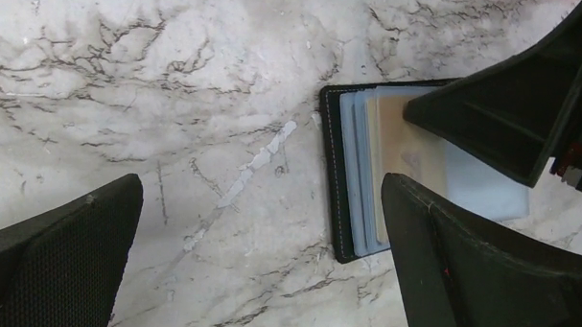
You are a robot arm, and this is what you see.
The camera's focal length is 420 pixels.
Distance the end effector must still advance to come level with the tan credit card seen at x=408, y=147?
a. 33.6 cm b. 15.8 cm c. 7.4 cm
c
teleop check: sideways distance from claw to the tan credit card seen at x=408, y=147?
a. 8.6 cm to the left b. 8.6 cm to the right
b
